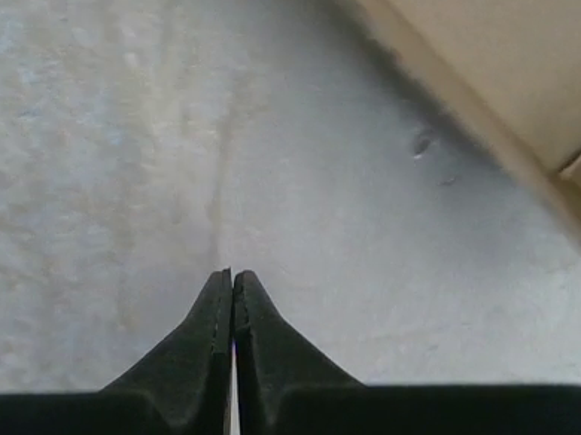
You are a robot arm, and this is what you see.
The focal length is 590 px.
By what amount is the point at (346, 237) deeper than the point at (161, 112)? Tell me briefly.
Around 25 mm deeper.
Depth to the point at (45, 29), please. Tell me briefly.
133 mm from the camera.
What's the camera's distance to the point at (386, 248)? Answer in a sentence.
It's 175 mm away.
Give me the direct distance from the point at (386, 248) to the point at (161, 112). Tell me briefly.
roughly 76 mm
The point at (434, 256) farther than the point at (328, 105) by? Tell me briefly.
Roughly 26 mm farther from the camera.
